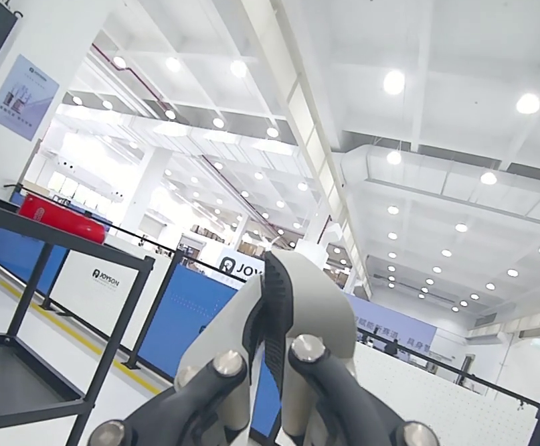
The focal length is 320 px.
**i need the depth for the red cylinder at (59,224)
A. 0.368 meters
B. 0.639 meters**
B

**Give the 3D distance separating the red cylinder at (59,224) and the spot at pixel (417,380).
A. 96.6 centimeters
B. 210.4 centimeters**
B

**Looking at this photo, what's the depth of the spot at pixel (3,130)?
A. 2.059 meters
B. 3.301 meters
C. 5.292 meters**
B

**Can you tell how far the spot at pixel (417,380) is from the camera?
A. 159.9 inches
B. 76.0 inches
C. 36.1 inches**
B

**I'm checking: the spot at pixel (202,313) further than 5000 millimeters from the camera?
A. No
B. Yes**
A

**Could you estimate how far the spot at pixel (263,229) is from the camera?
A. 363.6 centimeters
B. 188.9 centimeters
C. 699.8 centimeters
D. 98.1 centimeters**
C

